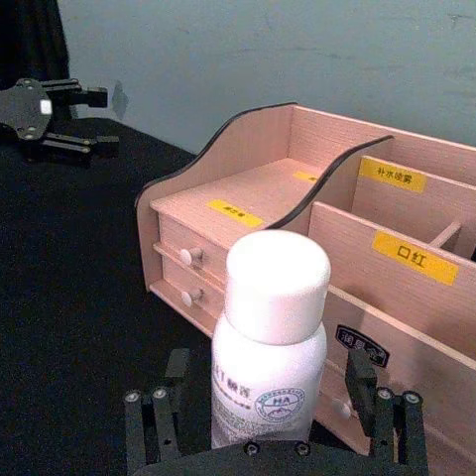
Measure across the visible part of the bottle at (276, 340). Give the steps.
Physical size ≈ 4.1 cm
Edge pixels: (213, 337), (325, 343)
Size in the image = √((325 − 213)² + (343 − 337)²) = 112 px
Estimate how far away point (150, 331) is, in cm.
29.8
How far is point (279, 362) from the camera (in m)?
0.131
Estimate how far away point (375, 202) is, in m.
0.300
